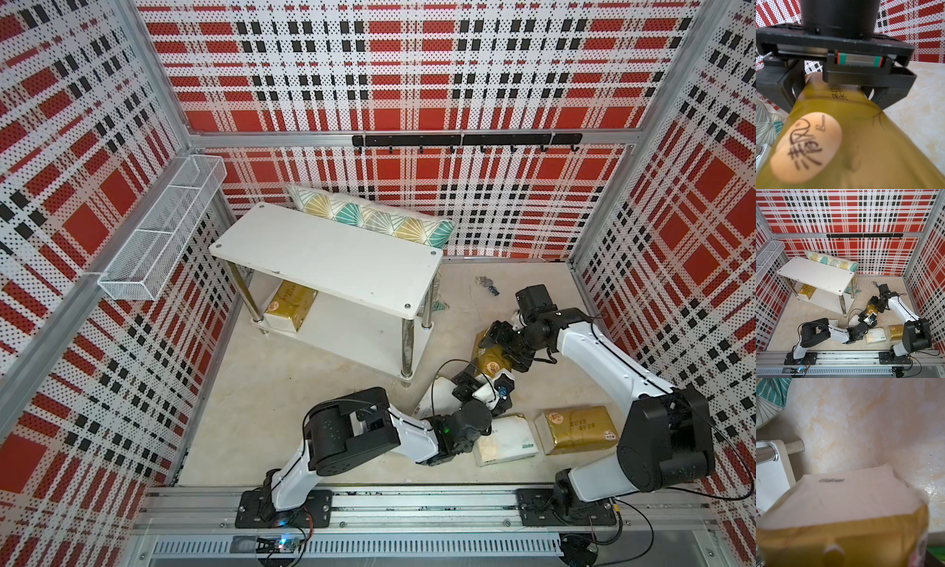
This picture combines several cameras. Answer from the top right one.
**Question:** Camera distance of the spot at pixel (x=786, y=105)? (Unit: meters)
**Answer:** 0.081 meters

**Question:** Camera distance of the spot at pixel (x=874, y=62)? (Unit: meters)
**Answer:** 0.071 meters

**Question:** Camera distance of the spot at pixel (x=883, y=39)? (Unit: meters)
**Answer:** 0.083 meters

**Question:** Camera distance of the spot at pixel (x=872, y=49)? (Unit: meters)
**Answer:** 0.066 meters

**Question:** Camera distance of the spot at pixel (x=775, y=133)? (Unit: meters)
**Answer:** 0.285 meters

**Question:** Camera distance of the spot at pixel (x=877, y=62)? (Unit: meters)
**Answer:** 0.071 meters

